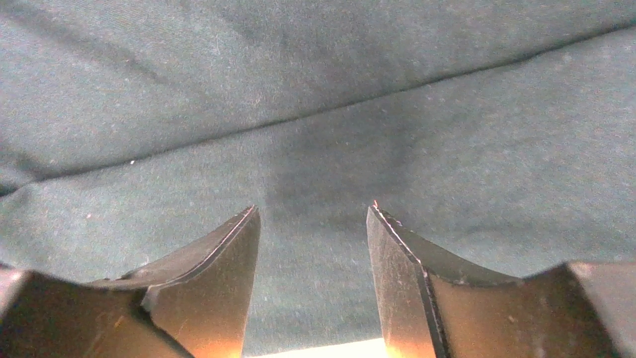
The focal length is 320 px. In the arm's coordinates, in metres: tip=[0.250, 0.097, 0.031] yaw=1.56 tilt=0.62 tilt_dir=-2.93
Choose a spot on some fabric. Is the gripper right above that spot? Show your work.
Fabric: at (489, 153)
Spot straight below the gripper: (318, 200)
Error right in the image ~ 0.080 m
Error up in the image ~ 0.027 m
Image right, in the arm's axes = (cos(yaw), sin(yaw)) = (cos(1.56), sin(1.56)) = (0.011, 1.000)
Image up, in the arm's axes = (-sin(yaw), cos(yaw)) = (-1.000, 0.011)
Move = error right * image right + error up * image up = 0.080 * (0.011, 1.000) + 0.027 * (-1.000, 0.011) = (-0.026, 0.080) m
New position = tip + move = (0.250, 0.097) + (-0.026, 0.080) = (0.224, 0.177) m
Length of the move = sqrt((-0.026)**2 + 0.080**2) = 0.084 m
Lined up (within 0.02 m)? 0.084 >= 0.02, so no
